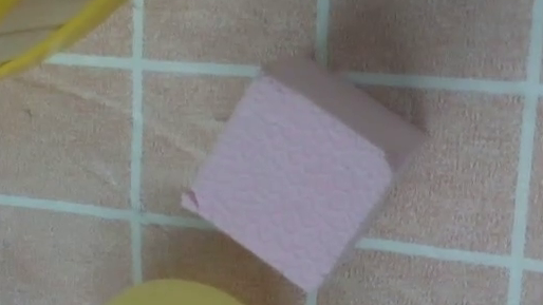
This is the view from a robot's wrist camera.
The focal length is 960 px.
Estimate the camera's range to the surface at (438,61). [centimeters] Somewhere near 21.6 cm.
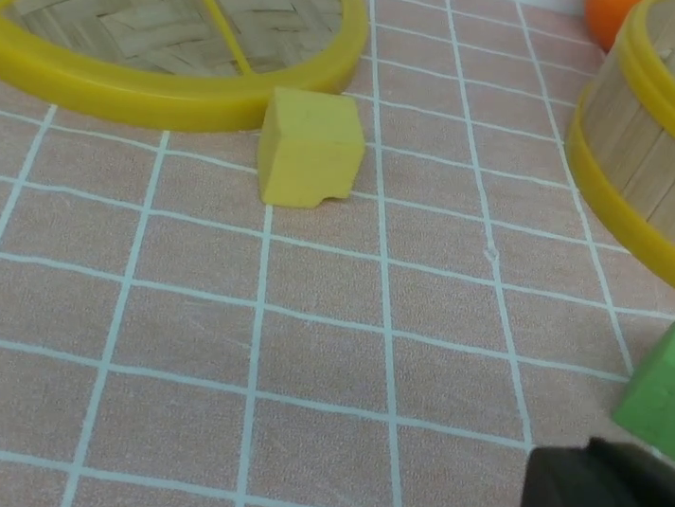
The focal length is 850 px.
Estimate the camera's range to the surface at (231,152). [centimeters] Somewhere near 37.7 cm.
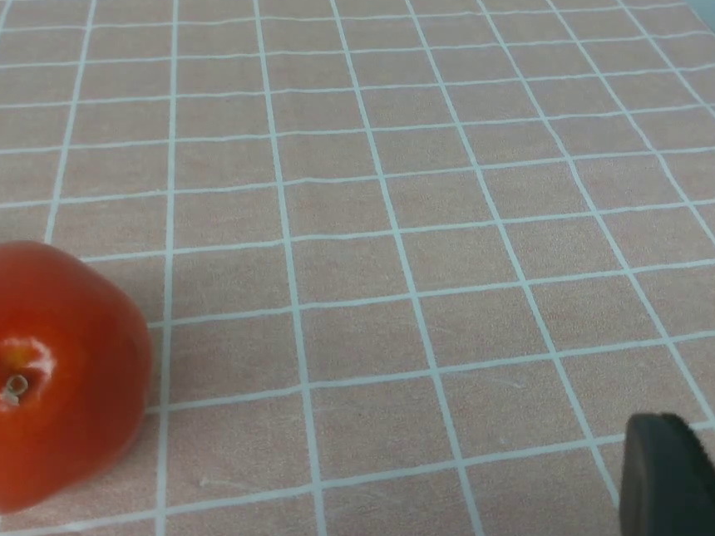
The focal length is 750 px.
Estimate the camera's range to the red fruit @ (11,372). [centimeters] Somewhere near 19.0 cm.
